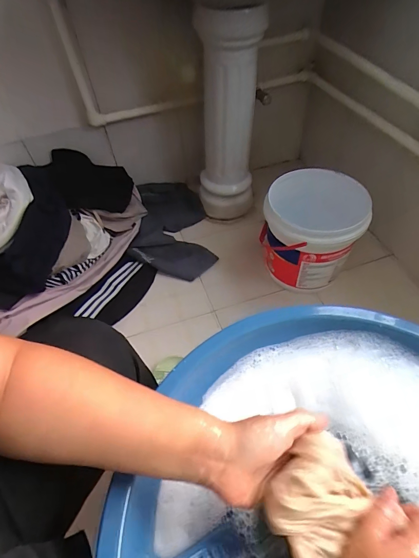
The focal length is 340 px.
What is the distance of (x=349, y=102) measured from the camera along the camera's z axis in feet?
3.898

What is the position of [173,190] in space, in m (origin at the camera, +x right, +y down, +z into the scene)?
(-0.139, -0.339, 1.285)

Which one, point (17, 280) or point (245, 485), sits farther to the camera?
point (17, 280)

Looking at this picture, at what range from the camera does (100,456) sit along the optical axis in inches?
11.25

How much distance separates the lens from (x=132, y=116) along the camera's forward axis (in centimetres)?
104.8

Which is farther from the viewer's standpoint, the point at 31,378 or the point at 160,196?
the point at 160,196

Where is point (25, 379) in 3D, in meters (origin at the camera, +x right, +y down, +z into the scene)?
(-0.158, 0.087, 0.289)

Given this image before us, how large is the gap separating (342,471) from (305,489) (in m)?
0.051

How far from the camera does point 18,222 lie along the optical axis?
89.4 cm

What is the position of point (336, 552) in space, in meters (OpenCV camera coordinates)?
(0.115, 0.248, 0.303)

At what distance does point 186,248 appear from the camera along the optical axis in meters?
1.083

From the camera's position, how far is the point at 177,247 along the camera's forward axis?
1.083 m

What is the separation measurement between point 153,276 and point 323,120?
86.1 centimetres

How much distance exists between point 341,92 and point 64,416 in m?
1.270

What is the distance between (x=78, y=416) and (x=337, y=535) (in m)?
0.258

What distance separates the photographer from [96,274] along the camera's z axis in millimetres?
1007

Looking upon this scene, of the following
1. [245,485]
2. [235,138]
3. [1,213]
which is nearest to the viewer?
[245,485]

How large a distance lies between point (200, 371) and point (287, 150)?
116.1 centimetres

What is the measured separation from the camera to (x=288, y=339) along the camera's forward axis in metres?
0.463

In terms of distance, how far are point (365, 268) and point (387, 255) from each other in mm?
72

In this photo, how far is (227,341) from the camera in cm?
43.5

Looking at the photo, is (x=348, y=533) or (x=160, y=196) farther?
(x=160, y=196)

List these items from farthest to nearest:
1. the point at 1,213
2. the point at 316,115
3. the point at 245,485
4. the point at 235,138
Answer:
the point at 316,115, the point at 235,138, the point at 1,213, the point at 245,485
